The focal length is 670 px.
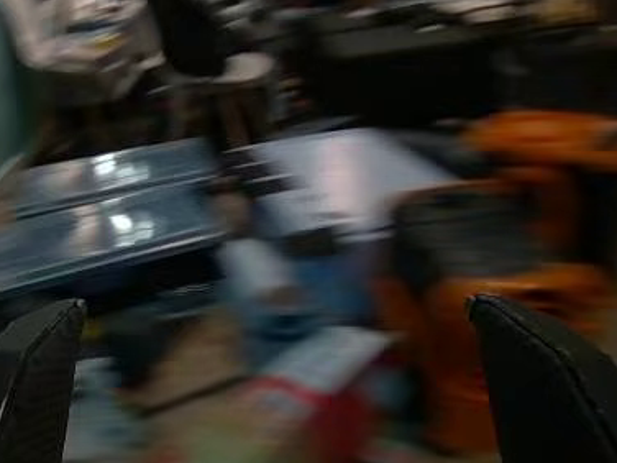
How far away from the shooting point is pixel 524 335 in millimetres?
95

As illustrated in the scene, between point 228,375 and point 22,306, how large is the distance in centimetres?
11.6

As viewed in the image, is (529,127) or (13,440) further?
(529,127)

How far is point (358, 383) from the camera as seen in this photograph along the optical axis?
0.264 metres

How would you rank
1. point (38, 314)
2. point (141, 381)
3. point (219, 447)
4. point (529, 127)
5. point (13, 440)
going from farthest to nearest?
point (529, 127), point (141, 381), point (219, 447), point (38, 314), point (13, 440)

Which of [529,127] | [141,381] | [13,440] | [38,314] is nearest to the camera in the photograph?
[13,440]

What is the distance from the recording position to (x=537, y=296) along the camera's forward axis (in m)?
0.239

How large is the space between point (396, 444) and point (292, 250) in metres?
0.114

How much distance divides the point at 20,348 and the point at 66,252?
0.993 ft

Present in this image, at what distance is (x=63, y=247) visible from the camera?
0.376 metres

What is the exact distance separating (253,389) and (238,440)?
2.5cm

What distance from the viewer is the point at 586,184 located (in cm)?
33.6

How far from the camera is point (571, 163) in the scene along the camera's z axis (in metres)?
0.335

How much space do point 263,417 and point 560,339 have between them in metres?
0.175

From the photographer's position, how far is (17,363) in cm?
8.0

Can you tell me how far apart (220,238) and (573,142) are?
0.187 m

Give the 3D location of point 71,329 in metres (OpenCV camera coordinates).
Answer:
(-0.036, 0.015, 0.099)

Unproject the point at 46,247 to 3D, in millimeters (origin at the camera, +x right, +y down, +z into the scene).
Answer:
(-154, 9, 379)

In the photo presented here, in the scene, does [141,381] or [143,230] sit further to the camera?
[143,230]

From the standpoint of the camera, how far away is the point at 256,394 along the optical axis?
26.1cm

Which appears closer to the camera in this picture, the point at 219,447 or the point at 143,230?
the point at 219,447

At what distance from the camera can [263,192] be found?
1.298 feet

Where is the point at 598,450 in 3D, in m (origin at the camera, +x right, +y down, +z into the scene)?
(0.031, 0.024, 0.077)
